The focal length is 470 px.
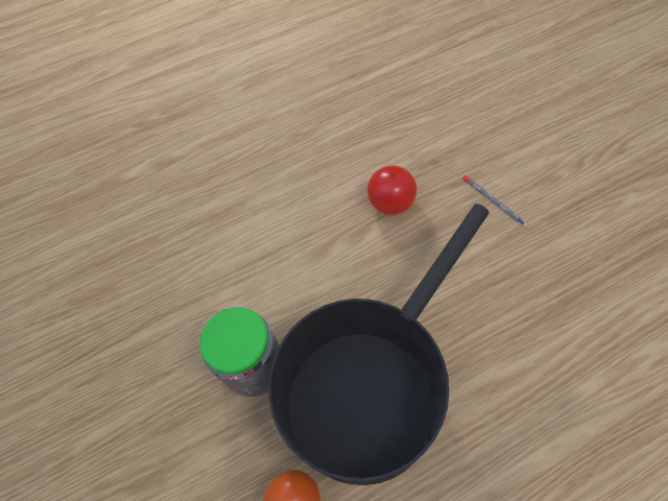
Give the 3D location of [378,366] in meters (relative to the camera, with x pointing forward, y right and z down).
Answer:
(0.642, 0.060, 0.158)

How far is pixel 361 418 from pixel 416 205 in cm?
34.8

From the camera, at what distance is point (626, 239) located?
2.339 feet

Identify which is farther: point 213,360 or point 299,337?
point 299,337

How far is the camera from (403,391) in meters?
0.623

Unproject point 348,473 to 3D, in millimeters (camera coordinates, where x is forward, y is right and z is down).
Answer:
(580, 17, 273)

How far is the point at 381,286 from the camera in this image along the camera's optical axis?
70.5 centimetres

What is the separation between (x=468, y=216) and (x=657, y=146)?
1.467 ft

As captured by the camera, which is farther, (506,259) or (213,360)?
(506,259)

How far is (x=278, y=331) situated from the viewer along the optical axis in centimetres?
68.3

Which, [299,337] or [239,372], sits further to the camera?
[299,337]

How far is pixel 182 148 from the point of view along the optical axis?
875mm

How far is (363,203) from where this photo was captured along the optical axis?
0.783 meters

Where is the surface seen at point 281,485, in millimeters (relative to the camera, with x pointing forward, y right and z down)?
(526, -59, 262)

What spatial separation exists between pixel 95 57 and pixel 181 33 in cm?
19.1

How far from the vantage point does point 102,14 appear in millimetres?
1107

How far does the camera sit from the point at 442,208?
766 millimetres

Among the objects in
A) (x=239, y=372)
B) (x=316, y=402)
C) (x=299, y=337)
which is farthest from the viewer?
(x=316, y=402)

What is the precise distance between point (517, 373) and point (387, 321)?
0.190 m

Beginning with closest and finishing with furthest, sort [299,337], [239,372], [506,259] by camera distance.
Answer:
[239,372], [299,337], [506,259]

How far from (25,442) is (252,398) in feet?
1.008

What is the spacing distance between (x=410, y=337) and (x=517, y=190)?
13.30 inches

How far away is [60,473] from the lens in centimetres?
60.9
